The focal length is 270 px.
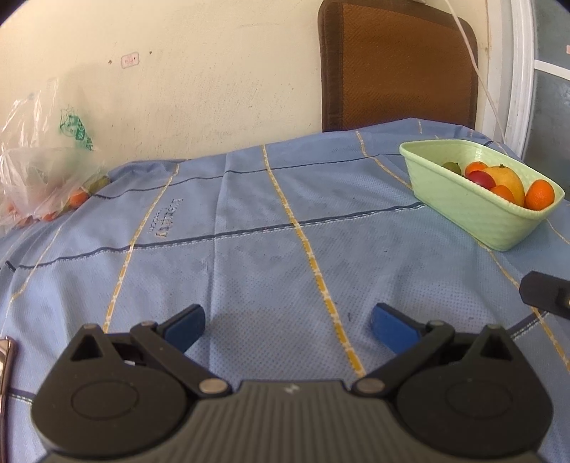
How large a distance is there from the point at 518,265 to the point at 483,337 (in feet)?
0.548

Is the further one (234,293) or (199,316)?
(234,293)

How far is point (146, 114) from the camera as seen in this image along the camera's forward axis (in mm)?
368

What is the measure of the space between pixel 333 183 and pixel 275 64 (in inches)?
9.74

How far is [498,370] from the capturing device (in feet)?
0.173

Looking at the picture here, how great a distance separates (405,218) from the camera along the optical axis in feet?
0.767

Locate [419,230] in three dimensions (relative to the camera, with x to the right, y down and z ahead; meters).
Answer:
(0.113, -0.013, 0.216)

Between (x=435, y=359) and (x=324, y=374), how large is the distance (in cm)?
6.6

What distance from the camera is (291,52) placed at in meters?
0.355

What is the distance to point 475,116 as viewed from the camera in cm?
46.1

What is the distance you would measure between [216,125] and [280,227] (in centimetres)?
28.7

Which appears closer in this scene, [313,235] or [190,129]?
[313,235]

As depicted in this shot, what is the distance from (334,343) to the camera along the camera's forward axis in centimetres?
13.9

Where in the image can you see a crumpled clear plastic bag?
[39, 175]

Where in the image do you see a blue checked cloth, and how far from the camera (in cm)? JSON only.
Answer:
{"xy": [270, 249], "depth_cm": 20.9}

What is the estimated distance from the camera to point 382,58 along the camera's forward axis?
0.361 metres

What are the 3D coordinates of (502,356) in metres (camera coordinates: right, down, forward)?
(0.073, 0.038, 0.064)

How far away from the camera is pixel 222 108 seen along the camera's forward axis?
396 mm

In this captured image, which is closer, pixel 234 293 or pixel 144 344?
pixel 144 344
